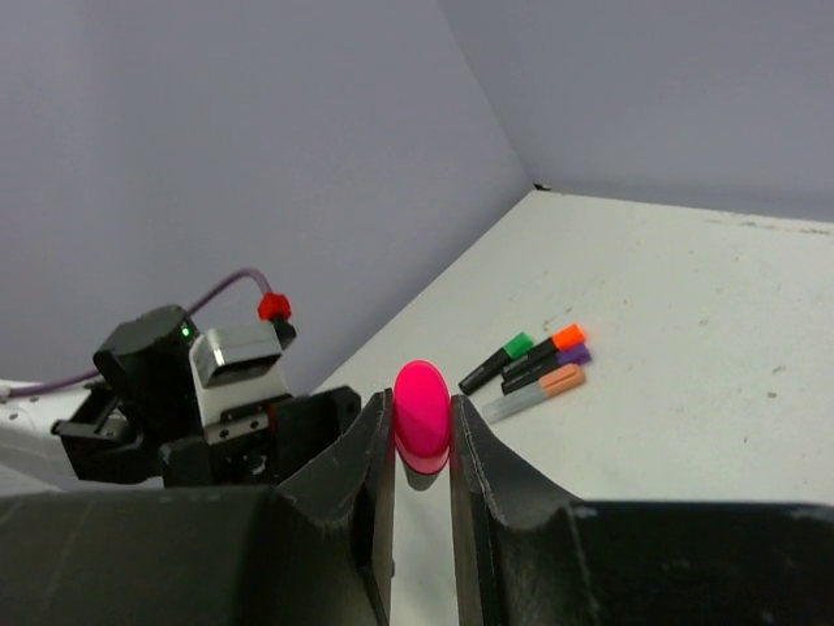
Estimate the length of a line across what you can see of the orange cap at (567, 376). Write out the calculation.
Real span ≈ 4.6 cm
Opposite edges: (542, 388), (583, 370)
Apparent span = √((583 - 542)² + (388 - 370)²) = 45 px
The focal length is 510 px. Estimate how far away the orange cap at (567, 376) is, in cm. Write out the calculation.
Depth = focal length · real span / apparent span = 510 · 4.6 / 45 = 52.1 cm
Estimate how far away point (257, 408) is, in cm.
33.4
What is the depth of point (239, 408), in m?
0.326
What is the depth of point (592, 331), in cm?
58.7
